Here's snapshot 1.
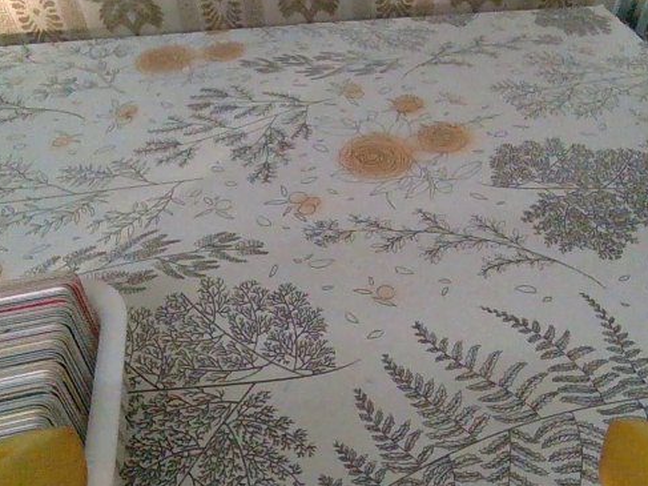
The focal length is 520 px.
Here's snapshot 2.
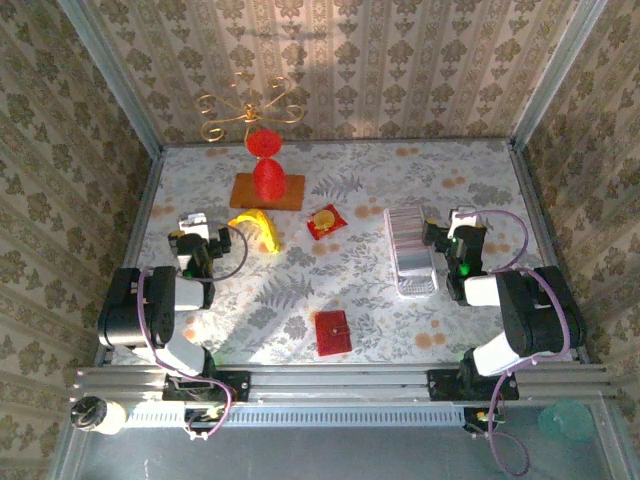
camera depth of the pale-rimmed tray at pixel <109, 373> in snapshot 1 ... 5.8 inches
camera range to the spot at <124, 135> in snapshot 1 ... 11.9 inches
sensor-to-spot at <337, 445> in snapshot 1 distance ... 6.8 inches
